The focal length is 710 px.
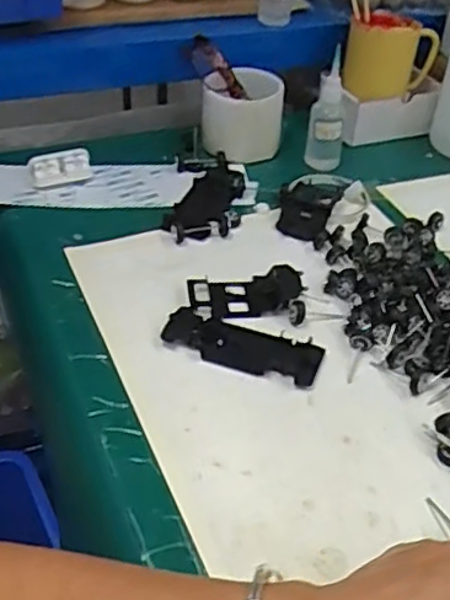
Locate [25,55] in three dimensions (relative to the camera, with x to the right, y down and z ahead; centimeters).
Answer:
(-20.3, -24.8, 74.6)

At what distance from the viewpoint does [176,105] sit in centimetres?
123.2

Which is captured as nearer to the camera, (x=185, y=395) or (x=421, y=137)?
(x=185, y=395)

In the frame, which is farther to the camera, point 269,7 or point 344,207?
point 269,7

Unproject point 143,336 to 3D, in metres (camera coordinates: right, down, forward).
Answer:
(-0.065, 0.029, 0.566)

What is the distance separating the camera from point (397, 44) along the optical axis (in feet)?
2.61

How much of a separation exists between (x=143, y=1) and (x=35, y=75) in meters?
0.15

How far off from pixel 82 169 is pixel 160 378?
0.30 m

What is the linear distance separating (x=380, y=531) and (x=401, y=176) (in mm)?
483

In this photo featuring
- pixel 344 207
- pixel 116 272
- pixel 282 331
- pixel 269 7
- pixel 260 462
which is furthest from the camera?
pixel 269 7

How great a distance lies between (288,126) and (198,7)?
0.18 m

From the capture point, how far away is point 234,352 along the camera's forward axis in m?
0.56

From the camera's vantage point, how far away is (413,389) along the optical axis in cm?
52.9

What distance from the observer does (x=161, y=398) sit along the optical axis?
51.5 cm

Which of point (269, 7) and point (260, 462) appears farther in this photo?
point (269, 7)

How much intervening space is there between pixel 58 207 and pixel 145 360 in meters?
0.24

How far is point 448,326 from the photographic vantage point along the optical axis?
21.75 inches

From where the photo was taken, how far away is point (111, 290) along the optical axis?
2.002 ft

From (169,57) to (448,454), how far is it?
528 millimetres

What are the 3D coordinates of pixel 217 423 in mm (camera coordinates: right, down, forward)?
(-6, 88, 502)

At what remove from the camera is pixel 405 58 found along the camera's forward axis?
810 mm

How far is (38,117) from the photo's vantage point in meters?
1.07

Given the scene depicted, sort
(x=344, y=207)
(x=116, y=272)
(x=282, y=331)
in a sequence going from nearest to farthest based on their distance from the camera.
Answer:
(x=282, y=331) < (x=116, y=272) < (x=344, y=207)
